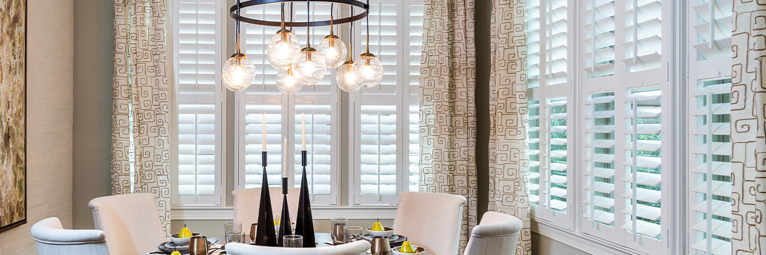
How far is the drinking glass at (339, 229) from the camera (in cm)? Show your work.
Edges: (339, 217), (339, 244)
Physical size: about 12.8 cm
Size in the image = 244 - 217 = 27 px
Focal length: about 520 px
Depth = focal length * physical size / size in the image = 520 * 12.8 / 27 = 246.5 cm
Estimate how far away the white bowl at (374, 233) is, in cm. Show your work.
Edges: (366, 230), (394, 231)
Physical size: about 13.4 cm
Size in the image = sqrt((394 - 366)^2 + (231 - 230)^2) = 28 px
Depth = focal length * physical size / size in the image = 520 * 13.4 / 28 = 248.9 cm
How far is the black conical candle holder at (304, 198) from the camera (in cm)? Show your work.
Edges: (301, 151), (311, 247)
Physical size: about 39.9 cm
Size in the image = sqrt((311 - 301)^2 + (247 - 151)^2) = 97 px
Depth = focal length * physical size / size in the image = 520 * 39.9 / 97 = 213.9 cm
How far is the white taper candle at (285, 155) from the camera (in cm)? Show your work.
Edges: (283, 137), (284, 178)
Physical size: about 15.9 cm
Size in the image = sqrt((284 - 283)^2 + (178 - 137)^2) = 41 px
Depth = focal length * physical size / size in the image = 520 * 15.9 / 41 = 201.7 cm
